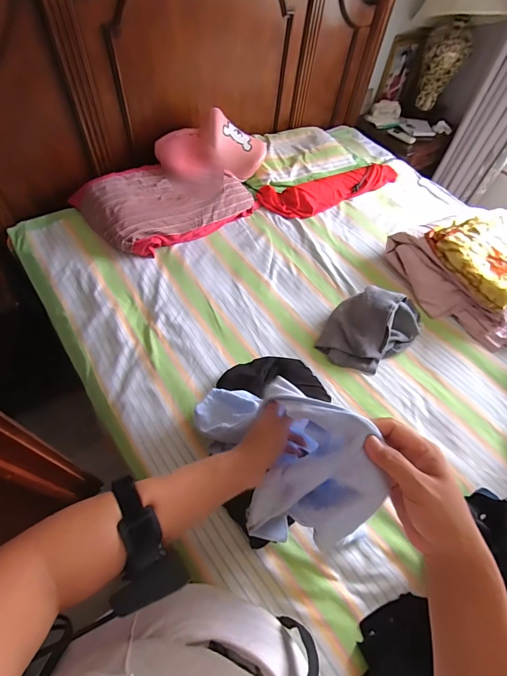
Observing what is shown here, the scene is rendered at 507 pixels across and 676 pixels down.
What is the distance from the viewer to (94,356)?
0.932 meters

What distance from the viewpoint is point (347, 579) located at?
2.216 ft

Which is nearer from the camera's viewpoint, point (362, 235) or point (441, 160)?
point (362, 235)

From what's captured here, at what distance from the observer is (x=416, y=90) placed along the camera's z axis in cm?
201.5

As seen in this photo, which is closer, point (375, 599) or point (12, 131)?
point (375, 599)

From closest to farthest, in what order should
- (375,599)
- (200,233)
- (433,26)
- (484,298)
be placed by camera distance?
(375,599) → (484,298) → (200,233) → (433,26)

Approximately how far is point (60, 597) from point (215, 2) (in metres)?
1.598

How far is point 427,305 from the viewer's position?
1.140m

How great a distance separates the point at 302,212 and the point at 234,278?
450mm

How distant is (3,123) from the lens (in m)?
1.007

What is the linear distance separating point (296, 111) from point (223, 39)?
520 millimetres

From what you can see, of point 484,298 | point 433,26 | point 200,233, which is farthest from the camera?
point 433,26

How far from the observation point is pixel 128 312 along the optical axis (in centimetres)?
100.1

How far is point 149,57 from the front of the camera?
3.679 feet

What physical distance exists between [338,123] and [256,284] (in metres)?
1.344

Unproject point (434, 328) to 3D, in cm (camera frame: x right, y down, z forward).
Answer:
(60.8, -3.2, 110.4)

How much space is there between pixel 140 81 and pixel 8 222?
2.224ft

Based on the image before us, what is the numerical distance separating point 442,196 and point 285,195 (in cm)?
75.8

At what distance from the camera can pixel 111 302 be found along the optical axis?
1.009 metres

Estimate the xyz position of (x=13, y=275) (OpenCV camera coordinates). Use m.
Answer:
(-0.848, -0.222, 1.162)

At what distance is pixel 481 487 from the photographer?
78.4cm

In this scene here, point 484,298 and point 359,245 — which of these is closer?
point 484,298

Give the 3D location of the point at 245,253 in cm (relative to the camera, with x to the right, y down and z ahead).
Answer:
(-3.0, -30.8, 120.2)
